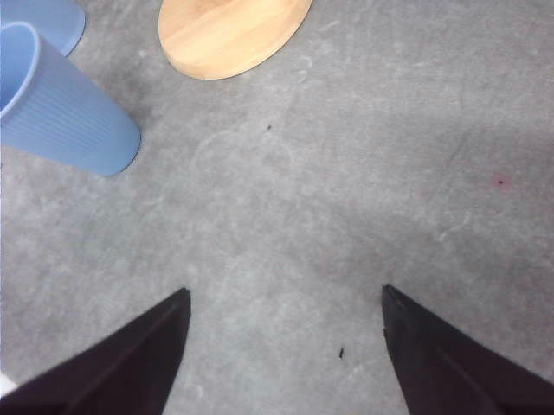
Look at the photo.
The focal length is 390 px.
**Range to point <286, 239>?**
26.0 centimetres

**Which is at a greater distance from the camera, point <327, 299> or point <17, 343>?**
point <17, 343>

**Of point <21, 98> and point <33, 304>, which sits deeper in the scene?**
point <33, 304>

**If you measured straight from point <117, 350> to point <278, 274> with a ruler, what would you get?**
17.3 centimetres

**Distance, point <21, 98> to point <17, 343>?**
20.4 centimetres

